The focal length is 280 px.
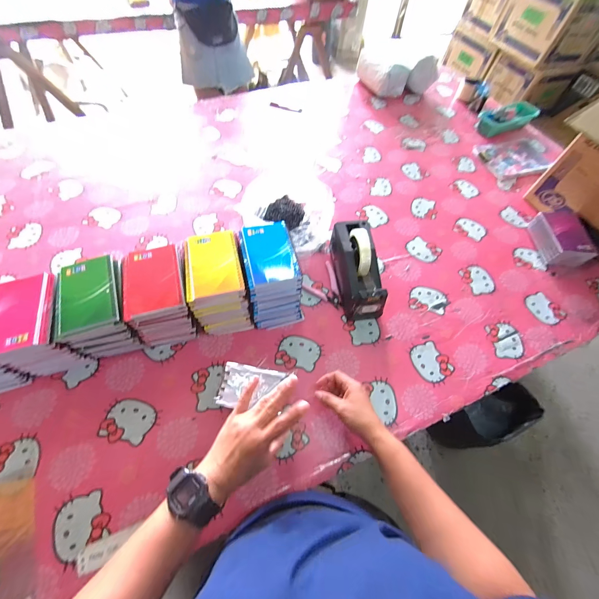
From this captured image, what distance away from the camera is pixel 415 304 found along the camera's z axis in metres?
0.63

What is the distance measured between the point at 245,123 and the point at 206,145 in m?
0.16

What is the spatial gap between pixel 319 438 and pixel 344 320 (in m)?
0.23

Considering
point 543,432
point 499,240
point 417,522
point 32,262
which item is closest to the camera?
point 417,522

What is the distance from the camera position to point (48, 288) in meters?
0.47

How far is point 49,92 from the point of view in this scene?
1674mm

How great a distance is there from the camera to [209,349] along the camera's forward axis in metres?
0.56

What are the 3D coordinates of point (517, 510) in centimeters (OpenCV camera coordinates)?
(90.2, 87.3, 116.0)

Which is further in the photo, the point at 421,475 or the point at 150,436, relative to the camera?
the point at 150,436

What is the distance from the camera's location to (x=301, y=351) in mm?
561

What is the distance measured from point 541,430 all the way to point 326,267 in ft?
4.66

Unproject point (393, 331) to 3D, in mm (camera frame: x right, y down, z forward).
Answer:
(200, 67, 595)

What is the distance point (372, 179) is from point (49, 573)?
102.7cm

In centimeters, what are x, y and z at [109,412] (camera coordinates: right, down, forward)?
(-33.3, 19.8, 49.0)

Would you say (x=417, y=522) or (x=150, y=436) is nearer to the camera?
(x=417, y=522)

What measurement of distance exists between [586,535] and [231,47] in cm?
270.9

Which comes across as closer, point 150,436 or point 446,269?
point 150,436

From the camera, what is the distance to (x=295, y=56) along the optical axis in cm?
185.9

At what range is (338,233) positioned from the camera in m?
0.60

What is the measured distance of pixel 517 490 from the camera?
117.4cm

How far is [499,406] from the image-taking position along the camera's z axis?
1.10 meters

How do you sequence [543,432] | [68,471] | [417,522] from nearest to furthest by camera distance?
[417,522], [68,471], [543,432]

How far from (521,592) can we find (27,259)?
1000mm
